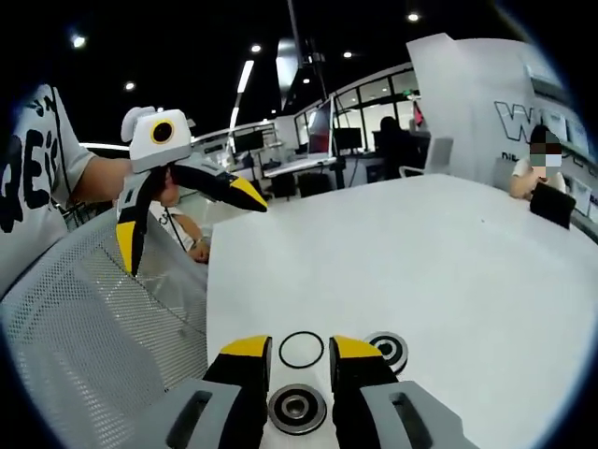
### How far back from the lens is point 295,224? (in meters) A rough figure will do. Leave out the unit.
0.46

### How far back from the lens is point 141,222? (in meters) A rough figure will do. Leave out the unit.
0.14

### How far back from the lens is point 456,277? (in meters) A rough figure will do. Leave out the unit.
0.21

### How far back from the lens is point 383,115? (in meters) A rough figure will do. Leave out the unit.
2.91

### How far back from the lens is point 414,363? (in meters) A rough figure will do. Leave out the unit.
0.13

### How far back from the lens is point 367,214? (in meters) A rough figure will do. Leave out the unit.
0.46

